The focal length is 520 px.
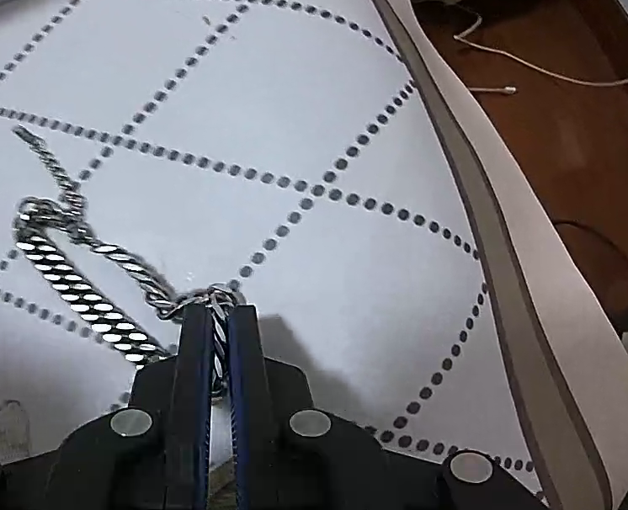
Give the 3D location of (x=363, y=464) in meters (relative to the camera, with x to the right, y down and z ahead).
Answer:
(0.008, 0.030, 0.071)

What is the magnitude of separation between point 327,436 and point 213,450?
6.1 cm

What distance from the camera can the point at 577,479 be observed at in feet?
0.454

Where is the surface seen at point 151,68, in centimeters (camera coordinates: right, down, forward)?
(-5.0, -5.9, 15.1)

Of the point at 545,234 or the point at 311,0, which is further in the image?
the point at 545,234

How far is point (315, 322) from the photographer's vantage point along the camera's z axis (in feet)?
0.446

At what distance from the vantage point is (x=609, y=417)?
0.148 m

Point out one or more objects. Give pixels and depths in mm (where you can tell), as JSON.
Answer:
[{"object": "thick silver chain", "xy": [76, 277]}, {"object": "bedspread", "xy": [223, 37], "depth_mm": 152}]

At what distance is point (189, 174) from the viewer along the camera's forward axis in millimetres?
144

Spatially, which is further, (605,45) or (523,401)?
(605,45)

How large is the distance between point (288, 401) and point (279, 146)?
78 mm

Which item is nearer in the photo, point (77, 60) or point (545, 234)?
point (77, 60)

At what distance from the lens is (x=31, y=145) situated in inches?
5.78

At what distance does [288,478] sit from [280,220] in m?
0.081

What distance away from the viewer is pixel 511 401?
0.144 meters

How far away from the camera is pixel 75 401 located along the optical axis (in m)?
0.133

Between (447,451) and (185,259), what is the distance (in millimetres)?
89

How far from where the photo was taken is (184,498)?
0.217 ft
